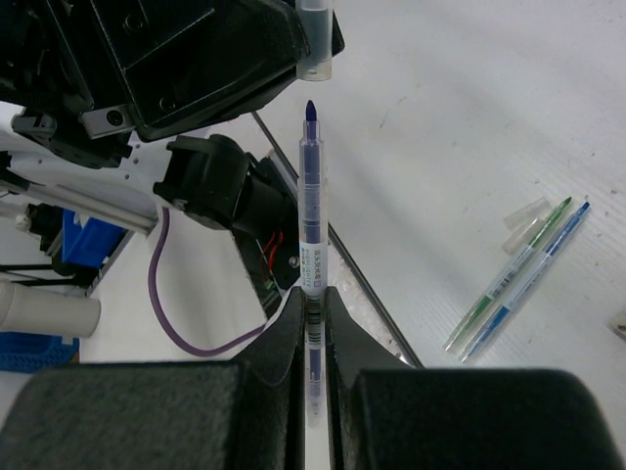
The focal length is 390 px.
- distance from camera to the blue pen near [533, 269]? [cm] Round it.
= 28
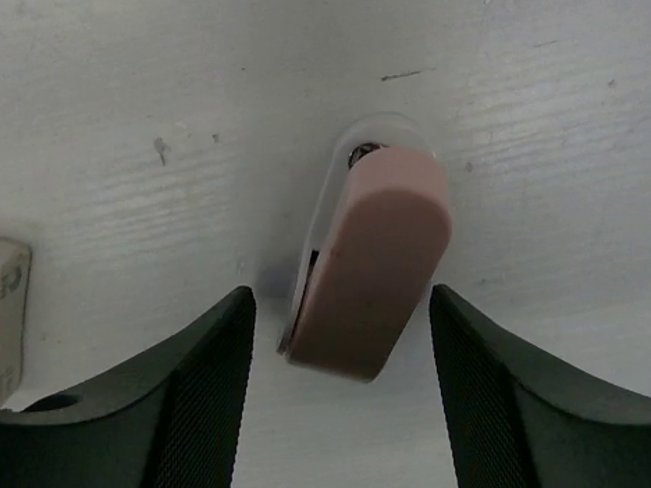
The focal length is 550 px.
- distance from camera to the pink block near [370, 262]? [cm] Round it.
= 11
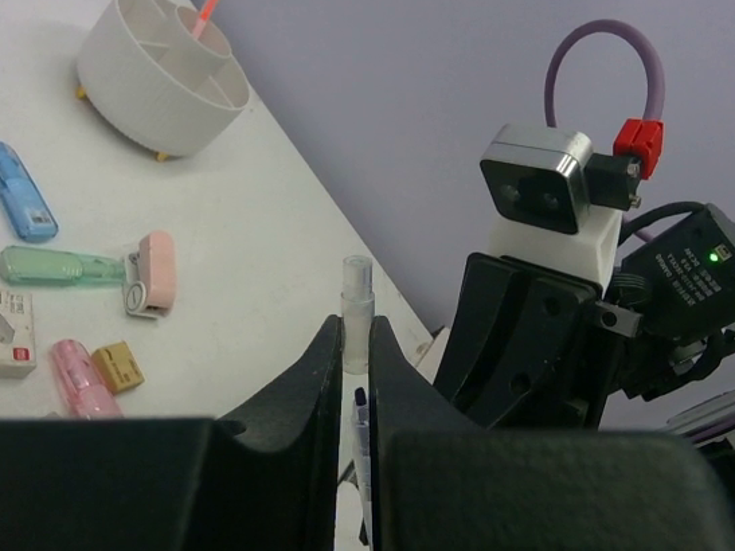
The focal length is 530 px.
- distance from camera to the white round container near [159, 63]? [cm] Round it.
= 49
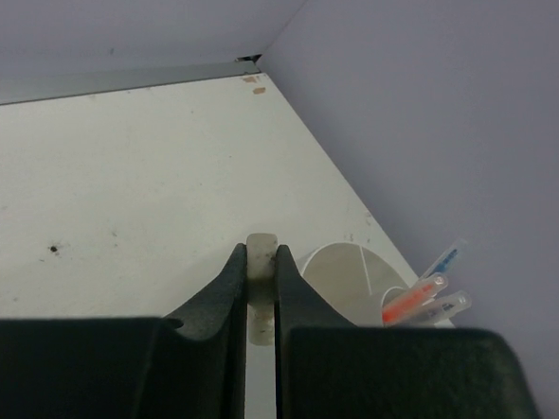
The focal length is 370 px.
- distance from camera to pixel [69, 403]? [cm] Round it.
= 3
